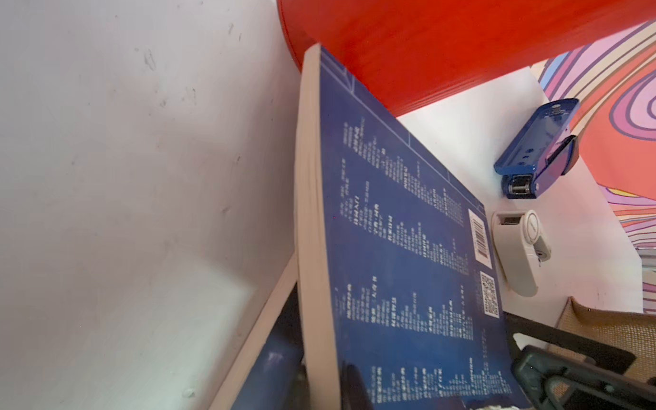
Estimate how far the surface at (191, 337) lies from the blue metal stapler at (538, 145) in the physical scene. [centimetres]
About 31.7 centimetres.
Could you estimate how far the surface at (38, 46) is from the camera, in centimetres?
9.7 centimetres.
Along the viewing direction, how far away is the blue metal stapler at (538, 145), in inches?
Its depth is about 11.7 inches.
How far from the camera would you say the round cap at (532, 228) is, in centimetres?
26.1 centimetres or so.
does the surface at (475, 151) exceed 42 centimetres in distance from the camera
No.
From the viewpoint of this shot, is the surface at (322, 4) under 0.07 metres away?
No.
